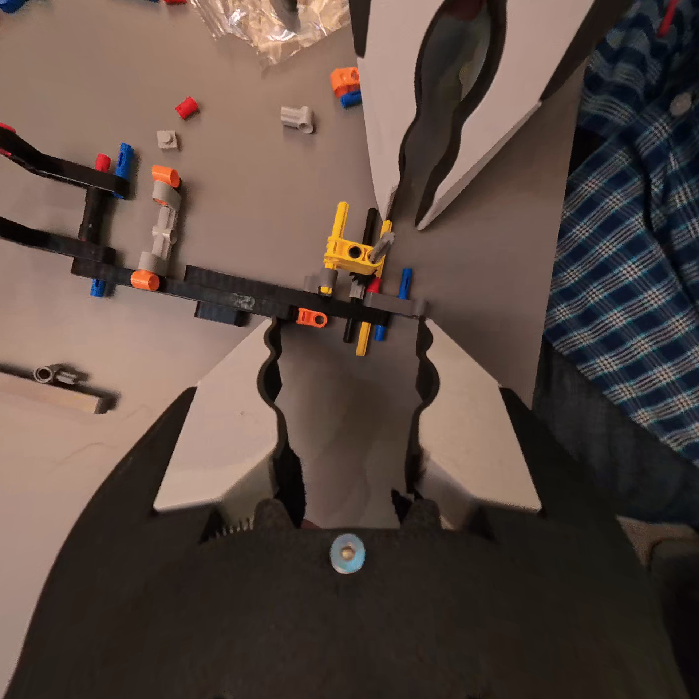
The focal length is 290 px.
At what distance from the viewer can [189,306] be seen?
5.81 inches

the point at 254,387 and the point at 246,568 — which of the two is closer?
the point at 246,568

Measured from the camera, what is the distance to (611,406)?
0.18m

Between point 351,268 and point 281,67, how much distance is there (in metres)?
0.11

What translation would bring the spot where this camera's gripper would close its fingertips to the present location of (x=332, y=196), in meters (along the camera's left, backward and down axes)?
(0.009, -0.002, -0.065)

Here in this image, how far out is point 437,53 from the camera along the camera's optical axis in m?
0.16

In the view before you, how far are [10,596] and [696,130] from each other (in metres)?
0.42

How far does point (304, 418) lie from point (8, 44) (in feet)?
0.72

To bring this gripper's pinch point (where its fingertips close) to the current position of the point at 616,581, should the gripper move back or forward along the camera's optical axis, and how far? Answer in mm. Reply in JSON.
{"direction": "back", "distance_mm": 103}

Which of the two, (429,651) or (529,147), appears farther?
(529,147)

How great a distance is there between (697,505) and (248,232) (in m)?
0.33

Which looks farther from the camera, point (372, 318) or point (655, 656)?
point (372, 318)

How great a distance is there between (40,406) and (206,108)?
0.17 meters

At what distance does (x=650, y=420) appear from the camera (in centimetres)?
17.7

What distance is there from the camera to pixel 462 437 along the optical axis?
0.243 feet

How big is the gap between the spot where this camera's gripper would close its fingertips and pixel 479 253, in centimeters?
8.3

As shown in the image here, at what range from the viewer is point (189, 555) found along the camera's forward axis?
4.9 cm

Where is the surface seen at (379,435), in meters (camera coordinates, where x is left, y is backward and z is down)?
(-0.016, -0.161, 0.048)

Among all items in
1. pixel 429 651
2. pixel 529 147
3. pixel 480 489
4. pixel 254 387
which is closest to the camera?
pixel 429 651

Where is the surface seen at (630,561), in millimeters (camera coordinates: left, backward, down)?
(-49, -51, 37)

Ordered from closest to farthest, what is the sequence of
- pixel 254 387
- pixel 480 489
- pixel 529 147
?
pixel 480 489
pixel 254 387
pixel 529 147

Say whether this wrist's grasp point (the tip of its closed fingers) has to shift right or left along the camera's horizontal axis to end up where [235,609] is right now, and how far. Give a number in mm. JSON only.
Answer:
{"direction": "left", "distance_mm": 17}

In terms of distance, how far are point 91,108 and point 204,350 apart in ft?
0.41

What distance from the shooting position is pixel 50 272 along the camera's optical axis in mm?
139

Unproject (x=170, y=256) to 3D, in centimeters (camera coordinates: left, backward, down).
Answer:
(8.9, -14.5, -4.6)

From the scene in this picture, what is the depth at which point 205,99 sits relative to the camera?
0.474 ft

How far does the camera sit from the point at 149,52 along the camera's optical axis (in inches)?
5.54
